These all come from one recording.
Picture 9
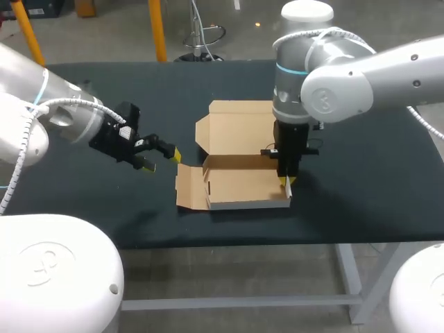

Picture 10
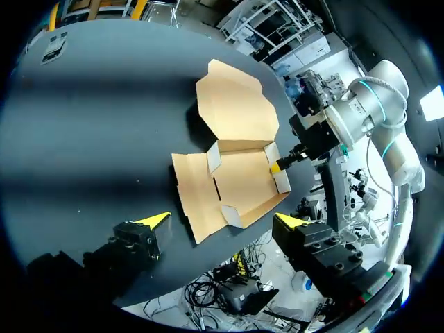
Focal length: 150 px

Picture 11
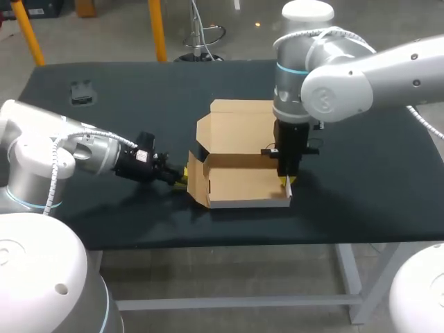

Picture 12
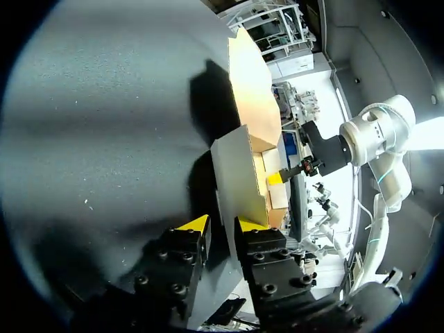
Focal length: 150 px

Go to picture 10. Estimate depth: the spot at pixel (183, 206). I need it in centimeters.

Approx. 20.2 centimeters.

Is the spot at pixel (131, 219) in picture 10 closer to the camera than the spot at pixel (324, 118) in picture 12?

Yes.

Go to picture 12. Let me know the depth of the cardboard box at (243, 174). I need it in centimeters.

Approx. 11.5 centimeters.

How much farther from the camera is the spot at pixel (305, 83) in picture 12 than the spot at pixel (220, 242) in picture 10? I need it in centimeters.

366.1 centimeters.

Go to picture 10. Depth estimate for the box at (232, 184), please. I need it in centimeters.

Approx. 28.6 centimeters.

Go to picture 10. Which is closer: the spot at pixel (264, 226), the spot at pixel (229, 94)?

The spot at pixel (229, 94).

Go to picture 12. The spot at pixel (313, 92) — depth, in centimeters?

Approx. 386.3 centimeters.

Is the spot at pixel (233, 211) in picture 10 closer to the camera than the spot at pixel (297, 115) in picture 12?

Yes.

